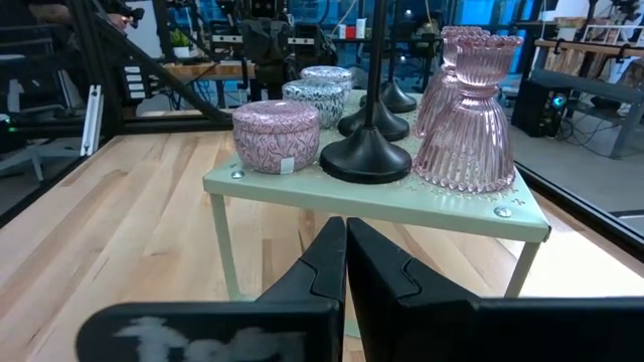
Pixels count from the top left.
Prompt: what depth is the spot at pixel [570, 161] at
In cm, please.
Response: 262.9 cm

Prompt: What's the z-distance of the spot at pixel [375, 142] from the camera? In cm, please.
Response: 23.0 cm

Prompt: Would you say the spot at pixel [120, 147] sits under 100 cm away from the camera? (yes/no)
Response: yes

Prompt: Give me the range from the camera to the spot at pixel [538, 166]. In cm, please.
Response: 253.3 cm

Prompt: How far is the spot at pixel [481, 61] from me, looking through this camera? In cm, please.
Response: 19.5 cm

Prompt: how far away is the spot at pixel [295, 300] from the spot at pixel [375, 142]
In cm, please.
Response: 18.3 cm

